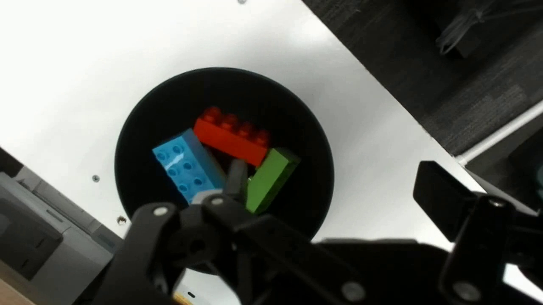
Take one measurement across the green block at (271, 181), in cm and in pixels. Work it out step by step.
Physical size ≈ 2.9 cm
Edge pixels: (256, 171), (281, 189)
Size in the image = sqrt((281 - 256)^2 + (189 - 171)^2) = 31 px
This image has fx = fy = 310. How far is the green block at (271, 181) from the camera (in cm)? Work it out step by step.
Depth = focal length * physical size / size in the image = 310 * 2.9 / 31 = 29.0 cm
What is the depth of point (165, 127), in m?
0.253
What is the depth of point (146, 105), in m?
0.228
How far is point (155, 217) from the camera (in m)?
0.103
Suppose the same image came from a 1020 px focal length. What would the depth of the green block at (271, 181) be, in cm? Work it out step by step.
Depth = focal length * physical size / size in the image = 1020 * 2.9 / 31 = 95.4 cm
